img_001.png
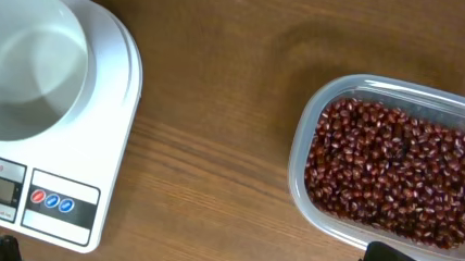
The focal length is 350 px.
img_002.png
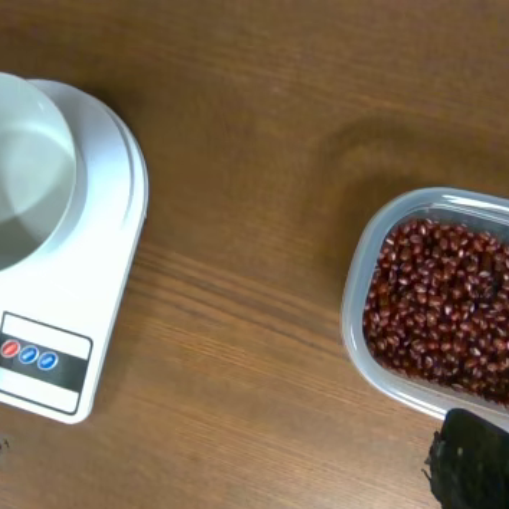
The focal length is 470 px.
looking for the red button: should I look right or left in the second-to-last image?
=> Left.
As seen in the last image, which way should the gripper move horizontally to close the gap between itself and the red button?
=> Left.
